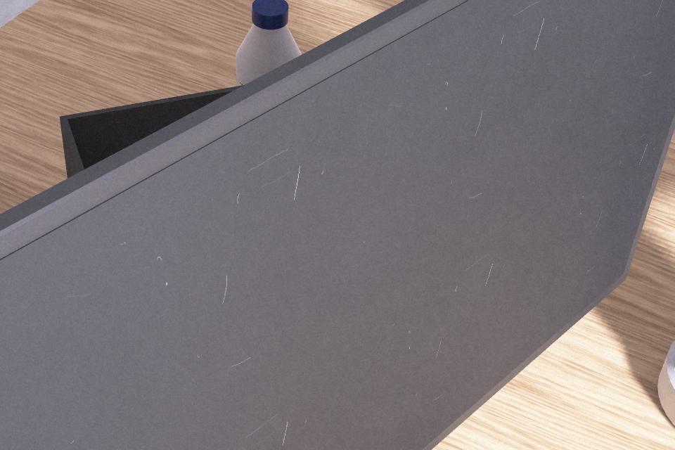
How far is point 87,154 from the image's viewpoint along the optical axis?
912 millimetres

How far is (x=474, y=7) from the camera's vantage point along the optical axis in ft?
1.501

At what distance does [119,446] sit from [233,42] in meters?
0.803

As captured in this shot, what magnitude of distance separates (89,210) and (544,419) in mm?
568

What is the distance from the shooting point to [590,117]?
1.989 feet

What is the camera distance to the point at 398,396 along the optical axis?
60.8 centimetres

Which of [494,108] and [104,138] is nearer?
[494,108]

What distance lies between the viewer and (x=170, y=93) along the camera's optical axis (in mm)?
1116

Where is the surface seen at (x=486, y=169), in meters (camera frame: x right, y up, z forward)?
(0.070, 0.026, 0.544)

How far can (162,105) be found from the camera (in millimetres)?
907

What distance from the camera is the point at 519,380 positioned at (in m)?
0.875

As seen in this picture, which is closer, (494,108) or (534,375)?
(494,108)

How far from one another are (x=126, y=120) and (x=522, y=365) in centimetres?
37.1

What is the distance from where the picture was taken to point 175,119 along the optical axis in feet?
3.020

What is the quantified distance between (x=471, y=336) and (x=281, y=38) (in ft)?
1.288

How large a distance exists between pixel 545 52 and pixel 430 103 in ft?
0.277

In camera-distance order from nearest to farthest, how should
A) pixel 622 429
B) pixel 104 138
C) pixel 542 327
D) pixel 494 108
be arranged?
pixel 494 108 → pixel 542 327 → pixel 622 429 → pixel 104 138

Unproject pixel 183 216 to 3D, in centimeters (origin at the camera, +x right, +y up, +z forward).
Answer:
(-5.1, 0.3, 38.6)

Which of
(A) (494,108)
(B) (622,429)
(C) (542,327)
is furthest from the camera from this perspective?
(B) (622,429)

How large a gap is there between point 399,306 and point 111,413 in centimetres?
17.7

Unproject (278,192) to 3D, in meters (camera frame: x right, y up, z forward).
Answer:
(-0.021, 0.012, 0.422)

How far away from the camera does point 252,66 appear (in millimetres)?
953
